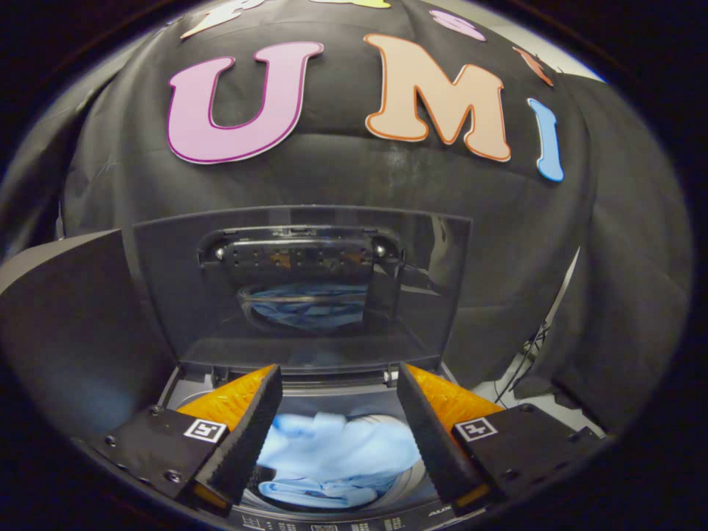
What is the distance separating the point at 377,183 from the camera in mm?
377

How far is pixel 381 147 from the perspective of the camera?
35.1 cm

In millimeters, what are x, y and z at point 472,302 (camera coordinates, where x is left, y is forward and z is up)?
(-278, 512, -95)

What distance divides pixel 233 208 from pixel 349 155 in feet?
0.70

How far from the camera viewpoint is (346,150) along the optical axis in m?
0.35

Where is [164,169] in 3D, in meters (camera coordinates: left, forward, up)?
(0.341, 0.303, 0.209)

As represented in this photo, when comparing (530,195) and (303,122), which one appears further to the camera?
(530,195)

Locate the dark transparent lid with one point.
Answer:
(304, 295)

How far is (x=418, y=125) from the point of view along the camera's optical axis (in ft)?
1.10

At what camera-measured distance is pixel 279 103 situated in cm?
29.3

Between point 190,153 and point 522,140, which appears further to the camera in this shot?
point 522,140

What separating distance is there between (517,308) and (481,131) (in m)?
0.53

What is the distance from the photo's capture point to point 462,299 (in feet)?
1.65

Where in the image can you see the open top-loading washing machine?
(341,516)

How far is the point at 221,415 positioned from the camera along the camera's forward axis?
72mm

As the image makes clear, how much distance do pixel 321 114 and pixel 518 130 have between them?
16.93 inches

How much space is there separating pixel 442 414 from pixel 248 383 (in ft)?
0.34

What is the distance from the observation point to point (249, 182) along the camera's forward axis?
1.136 ft
